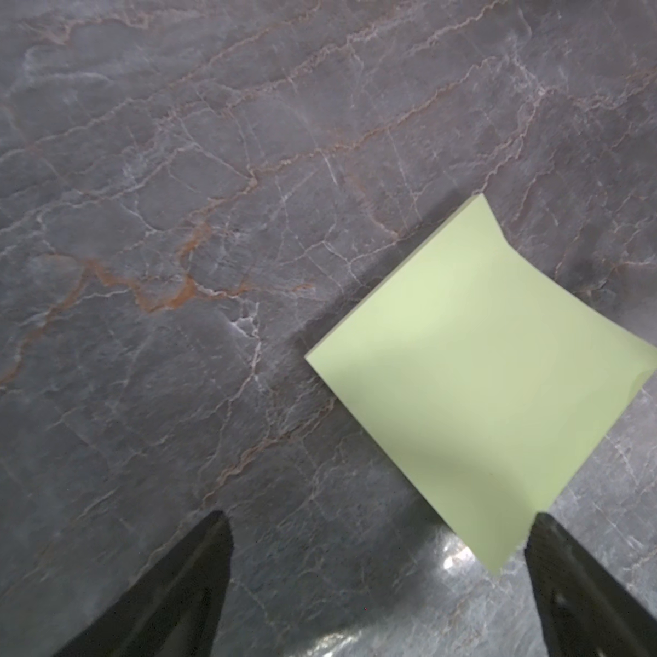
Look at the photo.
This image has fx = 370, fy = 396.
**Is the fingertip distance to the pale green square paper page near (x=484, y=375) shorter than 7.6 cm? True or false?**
True.

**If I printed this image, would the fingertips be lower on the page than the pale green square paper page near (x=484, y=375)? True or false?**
True.

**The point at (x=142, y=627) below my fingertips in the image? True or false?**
True.

